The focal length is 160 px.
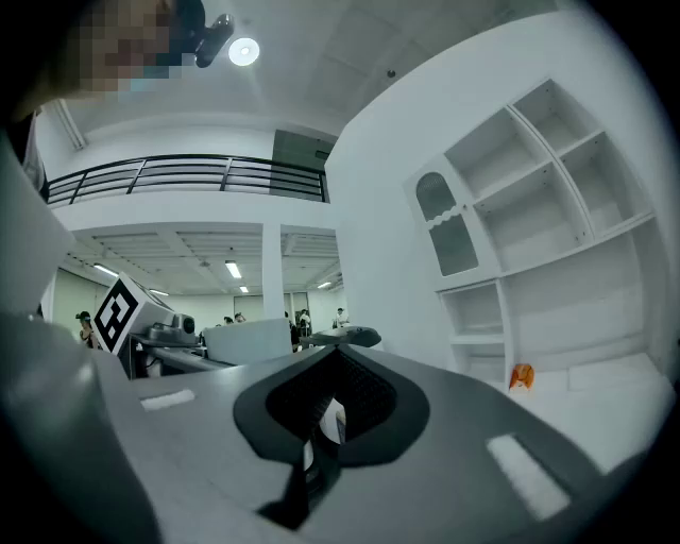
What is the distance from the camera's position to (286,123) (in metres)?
2.431

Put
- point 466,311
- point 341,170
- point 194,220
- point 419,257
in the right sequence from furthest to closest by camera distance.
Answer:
point 341,170
point 194,220
point 419,257
point 466,311

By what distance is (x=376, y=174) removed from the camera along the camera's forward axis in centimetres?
137.0

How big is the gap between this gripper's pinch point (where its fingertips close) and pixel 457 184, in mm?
815

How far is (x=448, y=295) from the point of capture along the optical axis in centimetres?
71.4

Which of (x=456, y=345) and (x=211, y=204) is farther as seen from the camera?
(x=211, y=204)

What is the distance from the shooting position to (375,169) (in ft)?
4.513

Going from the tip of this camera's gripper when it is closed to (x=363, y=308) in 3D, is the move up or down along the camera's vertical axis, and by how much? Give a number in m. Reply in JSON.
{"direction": "down", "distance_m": 0.352}

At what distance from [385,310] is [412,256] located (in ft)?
1.762

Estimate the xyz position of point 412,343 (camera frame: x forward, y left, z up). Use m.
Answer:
(1.078, -0.543, -0.553)

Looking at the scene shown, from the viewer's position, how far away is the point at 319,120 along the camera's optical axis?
275.5cm

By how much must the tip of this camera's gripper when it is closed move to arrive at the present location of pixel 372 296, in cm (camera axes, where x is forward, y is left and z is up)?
(139.4, -31.6, -20.8)

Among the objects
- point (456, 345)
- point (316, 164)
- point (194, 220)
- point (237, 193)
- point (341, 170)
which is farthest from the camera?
point (316, 164)

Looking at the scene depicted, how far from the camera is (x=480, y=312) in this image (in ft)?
2.226

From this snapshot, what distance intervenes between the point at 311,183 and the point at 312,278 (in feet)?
10.852

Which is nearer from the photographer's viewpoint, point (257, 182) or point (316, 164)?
point (257, 182)

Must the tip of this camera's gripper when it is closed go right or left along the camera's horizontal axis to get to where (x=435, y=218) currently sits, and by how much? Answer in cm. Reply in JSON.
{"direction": "right", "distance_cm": 46.3}

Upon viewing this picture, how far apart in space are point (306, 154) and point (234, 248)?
2.999 meters

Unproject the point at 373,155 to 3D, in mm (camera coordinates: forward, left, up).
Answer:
(1386, -333, 1132)

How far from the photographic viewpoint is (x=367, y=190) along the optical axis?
151.2cm

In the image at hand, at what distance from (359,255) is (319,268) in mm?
2719

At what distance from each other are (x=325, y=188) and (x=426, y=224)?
85.90 inches

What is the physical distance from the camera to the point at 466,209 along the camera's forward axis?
54.6cm

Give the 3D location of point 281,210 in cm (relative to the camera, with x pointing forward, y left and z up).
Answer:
(184.6, 72.2, 72.0)

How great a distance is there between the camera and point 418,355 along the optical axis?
40.49 inches

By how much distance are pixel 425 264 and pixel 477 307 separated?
421 millimetres

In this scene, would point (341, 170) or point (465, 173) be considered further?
point (341, 170)
